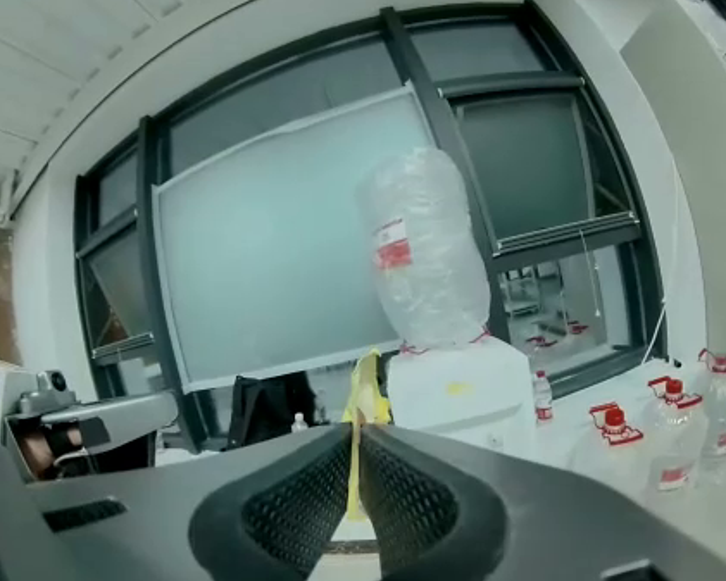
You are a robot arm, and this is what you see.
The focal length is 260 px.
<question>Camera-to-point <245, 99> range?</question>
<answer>4.6 feet</answer>
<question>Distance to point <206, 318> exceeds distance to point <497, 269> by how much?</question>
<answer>0.8 feet</answer>
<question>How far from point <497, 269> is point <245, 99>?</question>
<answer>6.0 feet</answer>
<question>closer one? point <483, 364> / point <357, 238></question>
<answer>point <483, 364></answer>
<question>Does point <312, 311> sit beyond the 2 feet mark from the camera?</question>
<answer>yes</answer>
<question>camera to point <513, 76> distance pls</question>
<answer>3.6 feet</answer>
